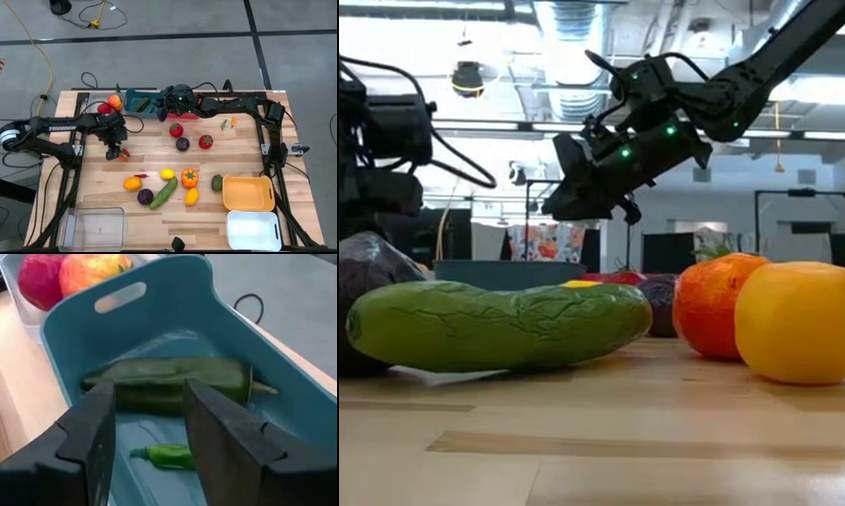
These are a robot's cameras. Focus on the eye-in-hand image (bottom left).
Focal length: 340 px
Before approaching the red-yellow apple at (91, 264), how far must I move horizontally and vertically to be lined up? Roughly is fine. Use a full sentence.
To face the red-yellow apple at (91, 264) head-on, the hand should translate 3 cm to the left and 1 cm up.

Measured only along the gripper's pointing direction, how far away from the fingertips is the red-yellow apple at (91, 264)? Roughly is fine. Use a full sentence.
The forward distance from the fingertips along the approach axis to the red-yellow apple at (91, 264) is 21 cm.

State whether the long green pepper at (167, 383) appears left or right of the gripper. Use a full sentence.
For alignment with the long green pepper at (167, 383), the direction of travel is right.

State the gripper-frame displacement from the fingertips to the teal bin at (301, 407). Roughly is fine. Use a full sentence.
Getting the fingertips onto the teal bin at (301, 407) requires moving 11 cm to the right, 6 cm down and 9 cm forward.

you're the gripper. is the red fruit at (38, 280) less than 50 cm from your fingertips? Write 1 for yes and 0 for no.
1

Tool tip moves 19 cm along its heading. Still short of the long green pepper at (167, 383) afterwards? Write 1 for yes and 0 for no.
0

